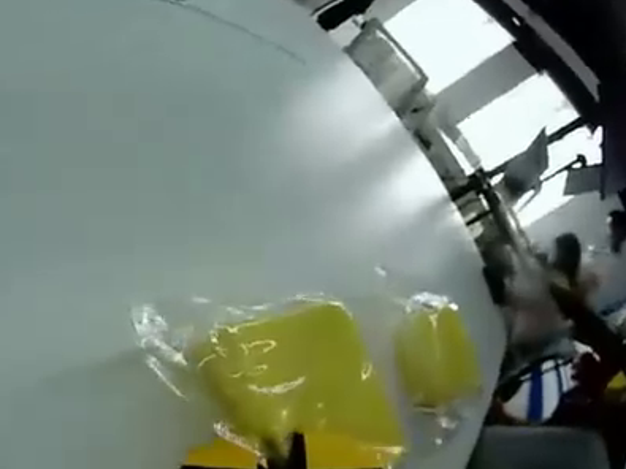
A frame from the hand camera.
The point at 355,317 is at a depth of 22.6 centimetres.
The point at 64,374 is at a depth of 8.2 centimetres.
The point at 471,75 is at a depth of 387.6 centimetres.
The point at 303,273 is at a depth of 20.8 centimetres.
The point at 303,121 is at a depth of 33.6 centimetres.
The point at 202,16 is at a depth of 31.0 centimetres.
